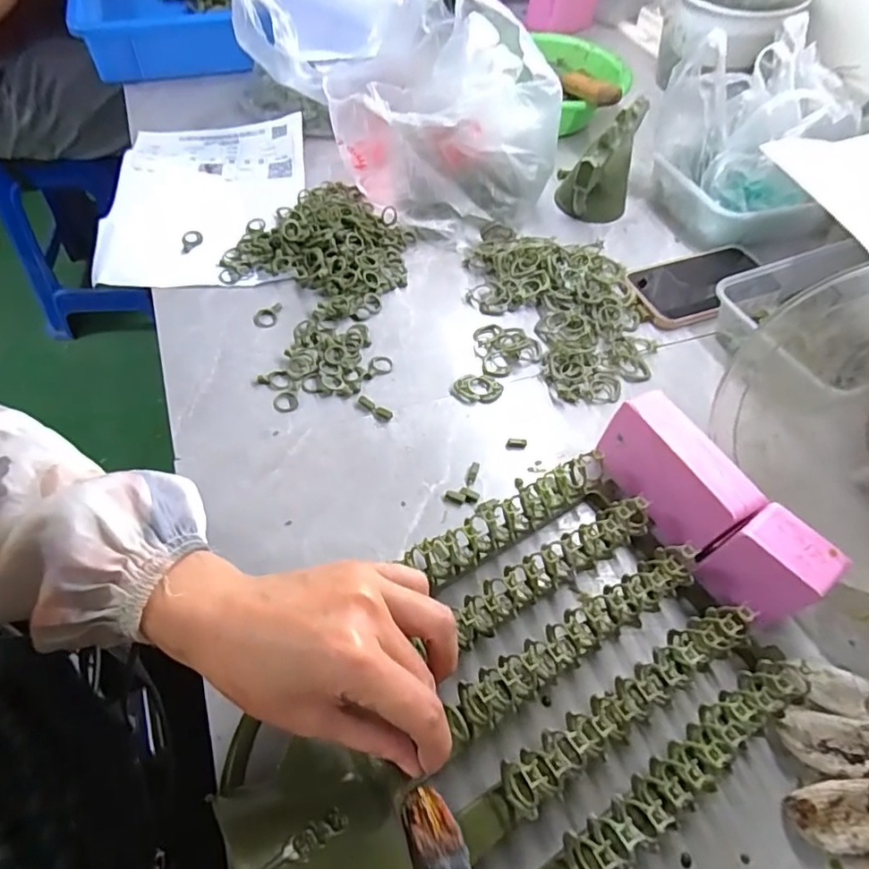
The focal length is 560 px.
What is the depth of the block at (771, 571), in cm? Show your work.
Opposite edges: (801, 520), (718, 603)
True size ≈ 7.8 cm
Size in pixels = √((801 - 718)² + (603 - 520)²) = 117 px
Distance = focal length × true size / size in pixels = 560 × 7.8 / 117 = 37.3 cm
